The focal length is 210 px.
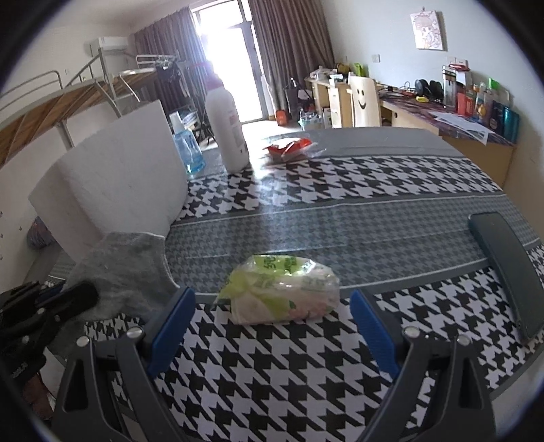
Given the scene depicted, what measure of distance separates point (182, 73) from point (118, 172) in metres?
3.52

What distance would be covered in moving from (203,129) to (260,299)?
125.78 inches

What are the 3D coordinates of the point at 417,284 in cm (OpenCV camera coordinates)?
(11.9, 4.4, 13.7)

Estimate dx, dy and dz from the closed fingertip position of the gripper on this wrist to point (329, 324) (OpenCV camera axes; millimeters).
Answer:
(39, 30, 5)

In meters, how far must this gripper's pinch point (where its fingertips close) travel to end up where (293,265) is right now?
0.03

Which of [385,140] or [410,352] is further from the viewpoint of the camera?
[385,140]

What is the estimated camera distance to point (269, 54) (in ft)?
8.09

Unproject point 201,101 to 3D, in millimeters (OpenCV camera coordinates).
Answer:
(-1218, -2223, 2924)

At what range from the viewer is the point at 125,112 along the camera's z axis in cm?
140.3

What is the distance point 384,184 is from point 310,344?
0.705 ft

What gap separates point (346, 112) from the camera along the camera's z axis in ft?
4.67

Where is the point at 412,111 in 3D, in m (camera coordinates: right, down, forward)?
(0.506, -0.434, 0.532)

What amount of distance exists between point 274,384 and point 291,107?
330.7 centimetres

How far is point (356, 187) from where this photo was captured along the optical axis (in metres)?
0.24

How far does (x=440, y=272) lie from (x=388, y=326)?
120 mm

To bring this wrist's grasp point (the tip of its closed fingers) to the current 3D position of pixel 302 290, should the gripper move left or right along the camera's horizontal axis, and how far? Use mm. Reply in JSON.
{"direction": "right", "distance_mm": 19}

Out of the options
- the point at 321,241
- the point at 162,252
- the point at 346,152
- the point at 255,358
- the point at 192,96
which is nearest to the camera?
the point at 255,358

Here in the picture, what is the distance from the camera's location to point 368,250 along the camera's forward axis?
0.570 ft

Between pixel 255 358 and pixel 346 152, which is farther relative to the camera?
pixel 346 152

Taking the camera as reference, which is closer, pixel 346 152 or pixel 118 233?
pixel 118 233

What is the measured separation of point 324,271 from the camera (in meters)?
0.14

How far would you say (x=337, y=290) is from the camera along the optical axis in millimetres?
133

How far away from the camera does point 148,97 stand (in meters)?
2.76

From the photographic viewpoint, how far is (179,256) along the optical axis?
0.21 m

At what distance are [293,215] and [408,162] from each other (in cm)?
22.5

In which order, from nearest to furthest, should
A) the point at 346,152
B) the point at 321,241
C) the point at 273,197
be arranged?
1. the point at 321,241
2. the point at 273,197
3. the point at 346,152

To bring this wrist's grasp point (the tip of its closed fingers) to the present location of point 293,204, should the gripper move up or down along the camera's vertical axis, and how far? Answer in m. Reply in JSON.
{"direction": "up", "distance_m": 0.068}
